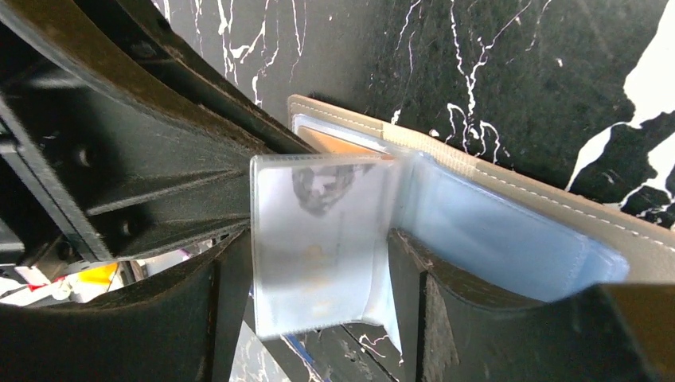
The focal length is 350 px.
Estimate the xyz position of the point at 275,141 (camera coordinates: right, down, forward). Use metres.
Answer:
(-0.024, -0.020, 0.131)

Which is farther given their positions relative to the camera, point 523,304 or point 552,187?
point 552,187

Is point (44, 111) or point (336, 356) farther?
point (336, 356)

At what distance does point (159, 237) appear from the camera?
0.413ft

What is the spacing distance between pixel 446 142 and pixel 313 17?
84 mm

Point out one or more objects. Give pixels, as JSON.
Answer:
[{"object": "clear sleeve leaf", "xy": [318, 207]}]

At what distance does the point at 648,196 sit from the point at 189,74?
137 mm

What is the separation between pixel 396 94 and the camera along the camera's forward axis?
134 mm

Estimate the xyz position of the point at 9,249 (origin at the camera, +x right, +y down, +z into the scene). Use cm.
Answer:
(-9.8, 1.6, 10.2)

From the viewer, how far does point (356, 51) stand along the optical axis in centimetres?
14.2

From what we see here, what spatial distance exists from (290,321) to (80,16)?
126 millimetres

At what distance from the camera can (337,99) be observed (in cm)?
15.8

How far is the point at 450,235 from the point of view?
130 mm

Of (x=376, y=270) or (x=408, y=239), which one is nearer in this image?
(x=408, y=239)

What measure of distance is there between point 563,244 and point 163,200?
13.2 cm

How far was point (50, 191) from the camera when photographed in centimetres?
10.0

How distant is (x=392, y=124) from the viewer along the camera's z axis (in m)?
0.14

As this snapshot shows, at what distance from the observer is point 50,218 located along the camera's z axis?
0.357ft
